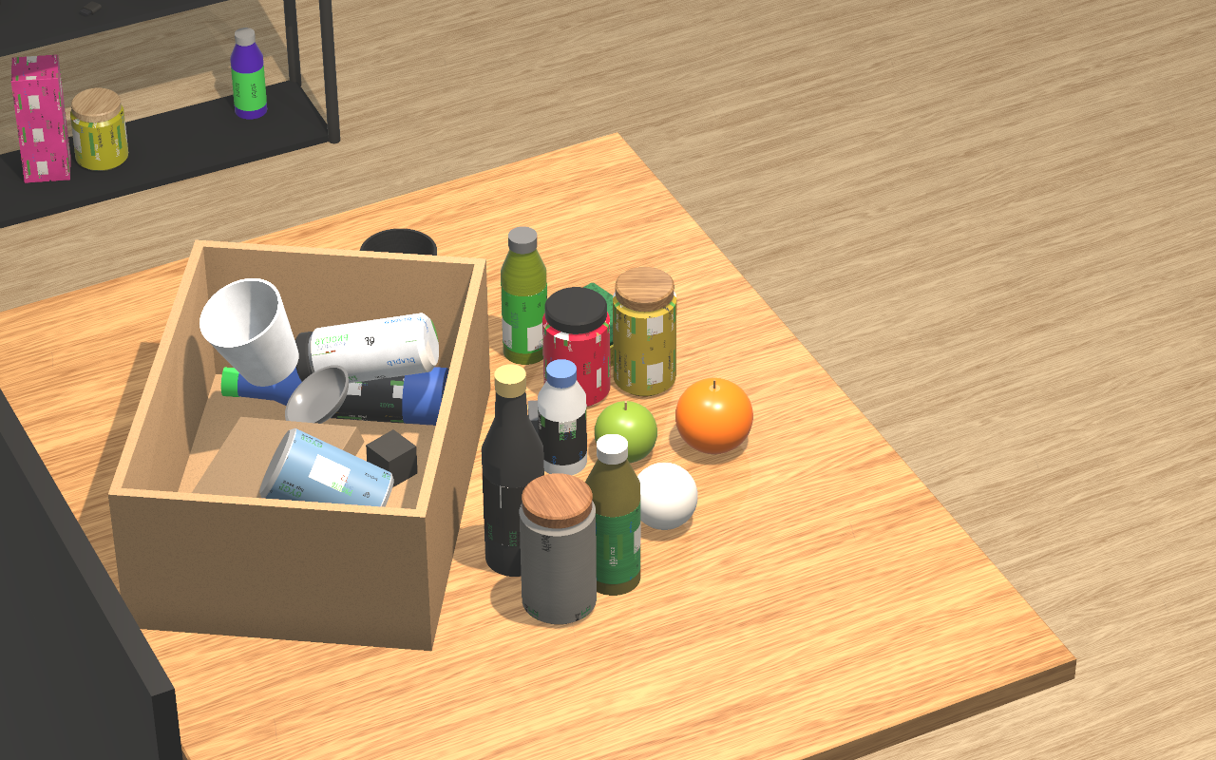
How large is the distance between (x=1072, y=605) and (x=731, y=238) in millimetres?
885

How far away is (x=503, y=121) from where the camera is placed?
540.2 cm

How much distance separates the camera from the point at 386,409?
365.8cm

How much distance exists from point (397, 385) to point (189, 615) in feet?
1.182

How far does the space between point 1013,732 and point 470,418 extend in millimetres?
1081

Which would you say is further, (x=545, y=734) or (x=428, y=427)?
(x=428, y=427)

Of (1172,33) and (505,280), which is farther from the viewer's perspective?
(1172,33)

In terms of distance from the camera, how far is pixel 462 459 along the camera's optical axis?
355.4cm

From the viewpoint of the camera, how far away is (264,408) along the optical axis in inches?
146.17

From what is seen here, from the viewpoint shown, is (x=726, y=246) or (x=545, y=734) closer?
(x=545, y=734)

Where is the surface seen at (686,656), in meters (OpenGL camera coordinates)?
(0.075, -0.264, -3.422)

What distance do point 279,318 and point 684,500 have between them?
0.438m

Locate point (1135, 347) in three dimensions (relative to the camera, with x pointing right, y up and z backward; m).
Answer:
(0.731, 0.045, -4.967)

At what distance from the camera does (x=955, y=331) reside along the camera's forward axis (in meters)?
4.998

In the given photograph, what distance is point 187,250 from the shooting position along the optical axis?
5.155 metres

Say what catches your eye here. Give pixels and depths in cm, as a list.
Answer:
- jar (644, 332): 366.7 cm

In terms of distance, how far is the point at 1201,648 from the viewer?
449.5 centimetres

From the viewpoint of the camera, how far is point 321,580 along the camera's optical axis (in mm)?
3390
